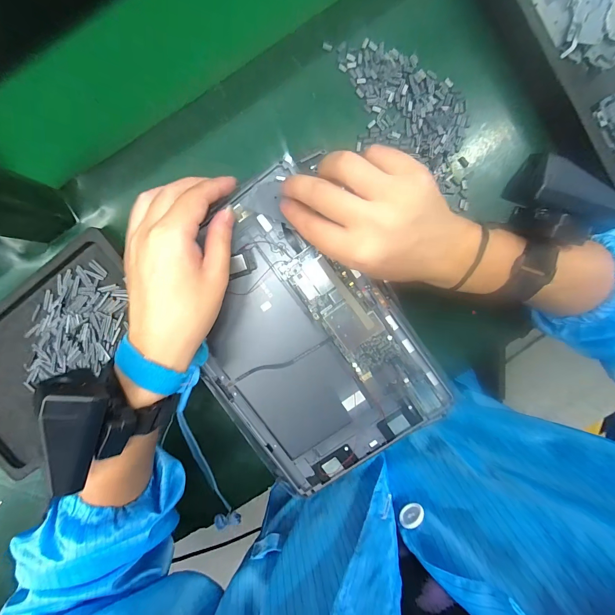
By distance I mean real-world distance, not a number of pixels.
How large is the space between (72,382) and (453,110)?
1.295 feet

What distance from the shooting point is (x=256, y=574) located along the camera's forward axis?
245 mm

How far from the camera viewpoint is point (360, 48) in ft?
1.014

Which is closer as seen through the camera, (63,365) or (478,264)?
(478,264)

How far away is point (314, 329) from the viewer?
0.277 m

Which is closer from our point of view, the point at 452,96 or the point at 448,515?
the point at 448,515

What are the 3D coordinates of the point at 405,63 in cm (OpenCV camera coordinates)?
(9.6, -24.1, 31.1)

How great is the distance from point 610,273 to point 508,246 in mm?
73

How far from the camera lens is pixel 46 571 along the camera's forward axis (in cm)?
20.5

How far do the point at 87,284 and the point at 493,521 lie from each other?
1.311 feet

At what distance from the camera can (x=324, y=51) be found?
0.309 metres

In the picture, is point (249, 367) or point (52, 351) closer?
point (249, 367)

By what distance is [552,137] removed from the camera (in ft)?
1.023

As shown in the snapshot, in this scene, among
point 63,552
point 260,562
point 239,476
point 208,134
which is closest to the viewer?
point 63,552

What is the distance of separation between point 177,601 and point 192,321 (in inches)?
8.59

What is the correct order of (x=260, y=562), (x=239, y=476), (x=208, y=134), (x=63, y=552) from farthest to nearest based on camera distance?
(x=239, y=476), (x=208, y=134), (x=260, y=562), (x=63, y=552)

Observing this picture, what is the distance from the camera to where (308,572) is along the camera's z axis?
8.92 inches

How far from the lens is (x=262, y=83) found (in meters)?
0.309

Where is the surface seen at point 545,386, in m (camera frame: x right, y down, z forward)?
(0.795, 0.261, 1.086)

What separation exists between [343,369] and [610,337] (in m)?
0.193

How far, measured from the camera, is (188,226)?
7.74 inches

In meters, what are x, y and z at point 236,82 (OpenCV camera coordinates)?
(-0.071, -0.223, 0.307)

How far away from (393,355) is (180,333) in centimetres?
17.7
